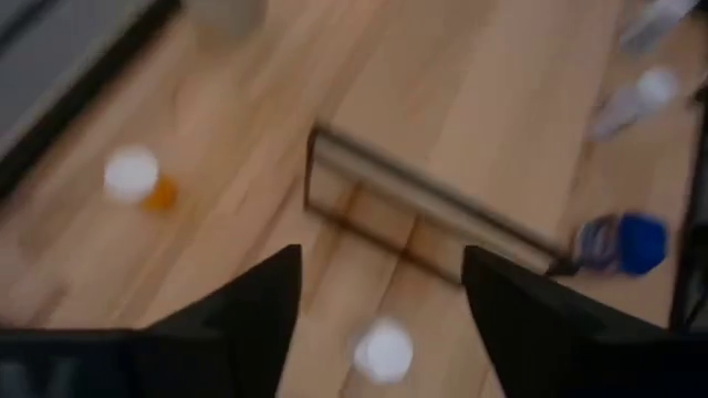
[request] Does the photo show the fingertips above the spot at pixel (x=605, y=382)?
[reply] yes
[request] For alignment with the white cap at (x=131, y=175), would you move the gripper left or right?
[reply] left
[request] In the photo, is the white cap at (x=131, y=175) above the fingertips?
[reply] yes
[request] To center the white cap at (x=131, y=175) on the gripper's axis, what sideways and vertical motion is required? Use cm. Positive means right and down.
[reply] (-21, 3)
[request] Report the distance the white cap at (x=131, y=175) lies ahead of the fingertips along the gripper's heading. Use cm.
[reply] 21
